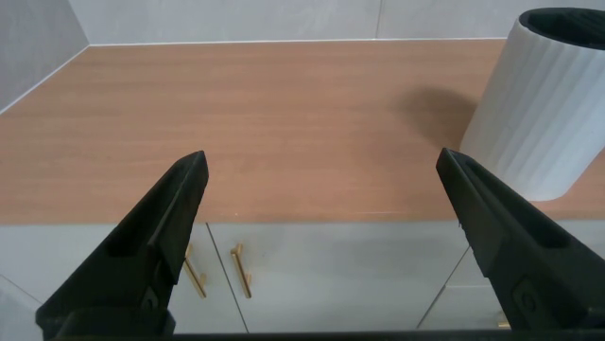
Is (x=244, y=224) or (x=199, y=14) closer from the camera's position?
(x=244, y=224)

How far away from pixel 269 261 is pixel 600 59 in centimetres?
47.6

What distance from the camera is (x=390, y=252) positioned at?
1.619 feet

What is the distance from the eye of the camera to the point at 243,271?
0.51m

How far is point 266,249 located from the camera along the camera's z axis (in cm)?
47.2

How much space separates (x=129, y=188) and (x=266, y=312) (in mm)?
409

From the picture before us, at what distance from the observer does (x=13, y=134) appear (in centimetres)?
55.1

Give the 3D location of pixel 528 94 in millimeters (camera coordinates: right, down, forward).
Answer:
(258, -89, 348)

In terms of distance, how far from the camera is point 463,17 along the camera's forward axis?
820mm

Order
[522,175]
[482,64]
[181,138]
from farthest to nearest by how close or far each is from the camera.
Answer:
[482,64] → [181,138] → [522,175]

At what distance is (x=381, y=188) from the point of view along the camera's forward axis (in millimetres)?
441

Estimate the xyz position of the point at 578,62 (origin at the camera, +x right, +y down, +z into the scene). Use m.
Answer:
(0.274, -0.110, 0.303)

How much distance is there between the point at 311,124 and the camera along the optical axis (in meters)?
0.56

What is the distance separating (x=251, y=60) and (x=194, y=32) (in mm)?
211

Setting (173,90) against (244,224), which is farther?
(173,90)

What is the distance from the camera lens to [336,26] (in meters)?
0.84

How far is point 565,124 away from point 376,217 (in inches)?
9.27

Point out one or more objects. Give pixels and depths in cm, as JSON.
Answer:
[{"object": "holder", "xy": [544, 104], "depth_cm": 34.0}]
